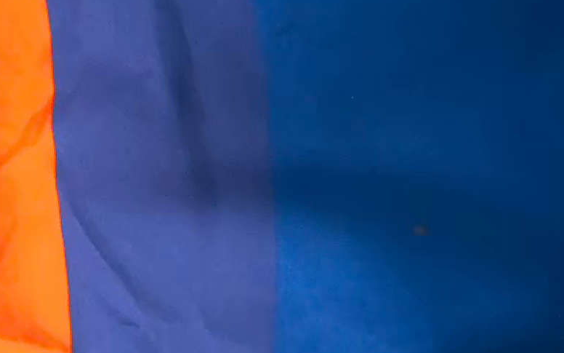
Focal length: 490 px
[request] If I'm looking through this camera, how far away is pixel (64, 179)? (in m) Digits only.
[reply] 0.135
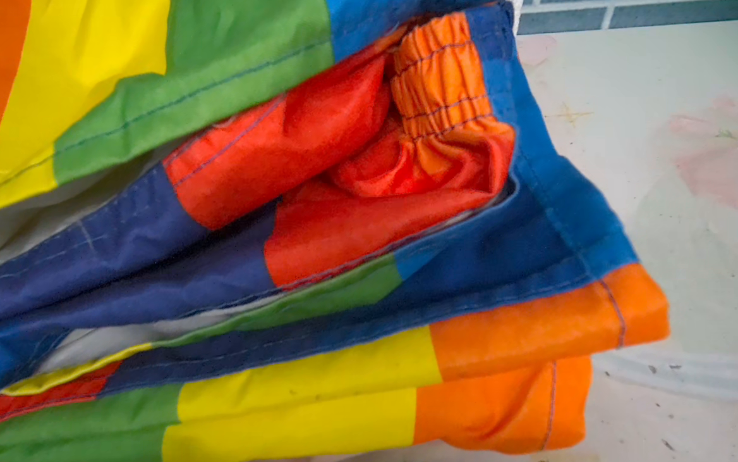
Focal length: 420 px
[request] If I'm looking through this camera, how far away is the uppermost shorts at (183, 97)? (in m) Digits only.
[reply] 0.089
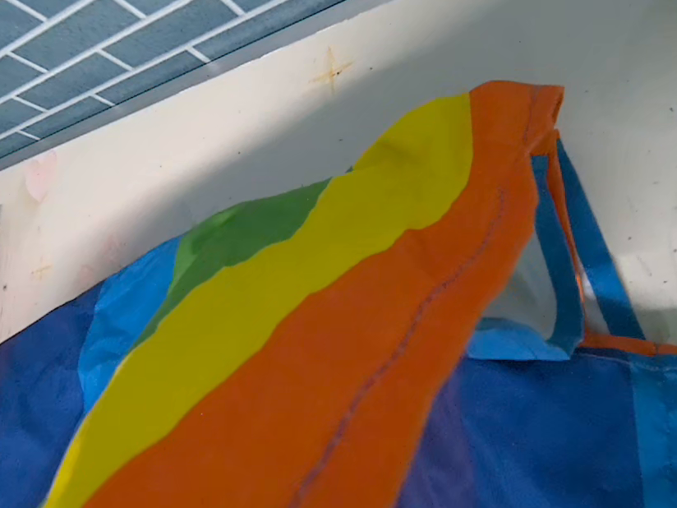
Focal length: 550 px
[request] If I'm looking through this camera, how far away is pixel (405, 39)? (in m) Digits only.
[reply] 0.354
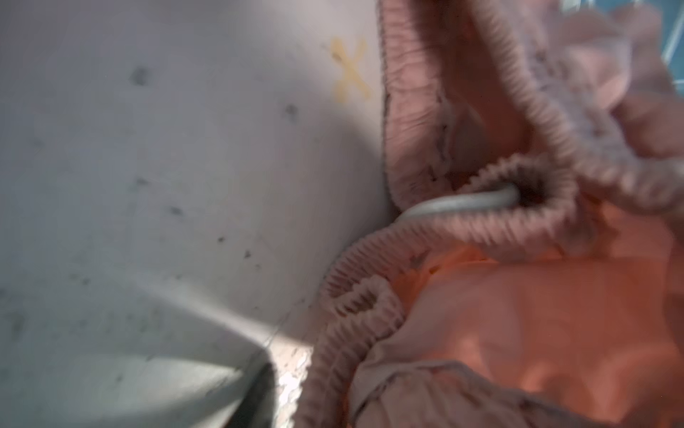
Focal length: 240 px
[request] If I'm looking through this camera, how far away is pixel (391, 394)? (in m) Digits only.
[reply] 0.060
